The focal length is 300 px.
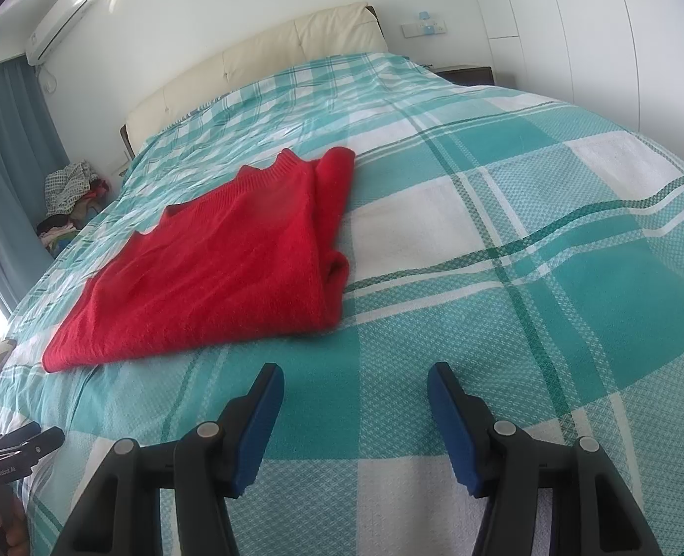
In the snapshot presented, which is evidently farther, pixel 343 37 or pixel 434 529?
pixel 343 37

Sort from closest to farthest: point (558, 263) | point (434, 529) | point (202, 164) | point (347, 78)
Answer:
point (434, 529) → point (558, 263) → point (202, 164) → point (347, 78)

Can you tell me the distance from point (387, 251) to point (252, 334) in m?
0.089

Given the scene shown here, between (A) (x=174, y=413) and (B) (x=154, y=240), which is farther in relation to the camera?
(B) (x=154, y=240)

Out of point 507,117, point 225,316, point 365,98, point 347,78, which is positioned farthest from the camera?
point 347,78

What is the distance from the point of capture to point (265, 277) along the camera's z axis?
172 mm

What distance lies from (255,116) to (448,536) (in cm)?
138.2

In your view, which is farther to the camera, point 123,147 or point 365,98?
point 123,147

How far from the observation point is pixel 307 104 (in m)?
1.023

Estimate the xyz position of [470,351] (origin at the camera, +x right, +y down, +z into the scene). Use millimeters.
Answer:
(49, 27, 106)

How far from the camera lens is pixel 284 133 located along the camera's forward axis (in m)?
0.597

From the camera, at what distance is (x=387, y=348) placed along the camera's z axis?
0.122m

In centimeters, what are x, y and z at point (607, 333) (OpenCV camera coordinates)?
(10.3, 2.0, 8.4)

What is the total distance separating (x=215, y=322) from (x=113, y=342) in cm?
10.4

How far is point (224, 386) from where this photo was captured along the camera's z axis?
135mm

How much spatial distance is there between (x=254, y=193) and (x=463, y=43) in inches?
71.61

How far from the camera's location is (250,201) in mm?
269

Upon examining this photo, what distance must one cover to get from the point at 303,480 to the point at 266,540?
1.08 inches

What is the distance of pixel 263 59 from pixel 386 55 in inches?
24.67

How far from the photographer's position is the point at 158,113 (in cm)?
137.9

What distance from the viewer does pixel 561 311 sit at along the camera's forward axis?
10.1 cm

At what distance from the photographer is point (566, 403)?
0.074 meters

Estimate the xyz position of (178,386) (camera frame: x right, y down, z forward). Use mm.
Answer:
(-91, 59, 144)
